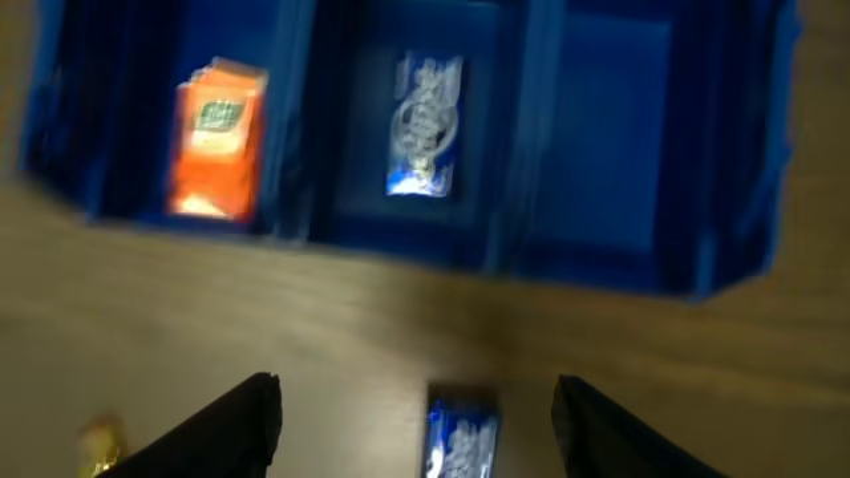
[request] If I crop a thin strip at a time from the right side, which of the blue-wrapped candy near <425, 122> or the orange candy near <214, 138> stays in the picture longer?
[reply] The orange candy.
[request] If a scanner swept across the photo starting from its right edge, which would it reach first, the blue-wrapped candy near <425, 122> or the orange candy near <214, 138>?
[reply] The blue-wrapped candy.
